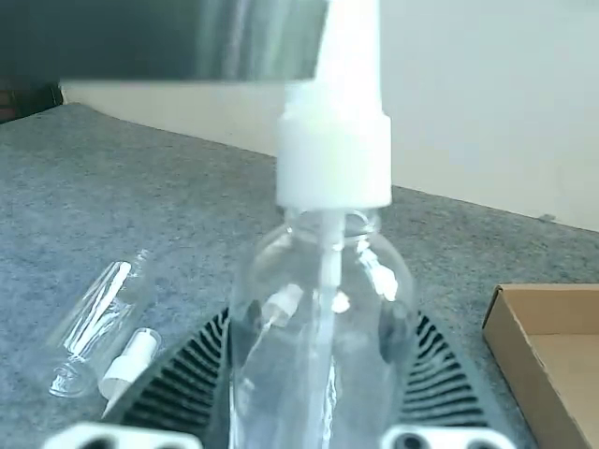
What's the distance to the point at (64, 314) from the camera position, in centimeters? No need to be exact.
About 29 cm from the camera.
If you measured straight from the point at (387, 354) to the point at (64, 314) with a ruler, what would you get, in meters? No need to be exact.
Roughly 0.27 m in a straight line.
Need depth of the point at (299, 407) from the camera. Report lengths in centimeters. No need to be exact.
Looks like 10 cm.
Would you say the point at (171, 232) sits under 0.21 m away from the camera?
No
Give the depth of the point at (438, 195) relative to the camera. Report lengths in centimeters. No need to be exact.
Maybe 46 cm.
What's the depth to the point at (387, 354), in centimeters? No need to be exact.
10 cm from the camera.
